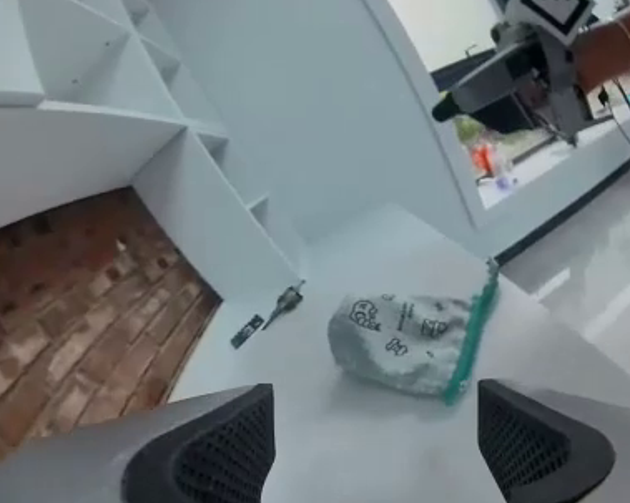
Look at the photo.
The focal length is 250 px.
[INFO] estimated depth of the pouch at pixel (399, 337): 27 centimetres
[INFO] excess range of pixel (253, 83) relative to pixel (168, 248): 14 centimetres
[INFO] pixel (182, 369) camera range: 58 centimetres
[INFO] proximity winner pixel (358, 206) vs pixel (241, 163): pixel (241, 163)
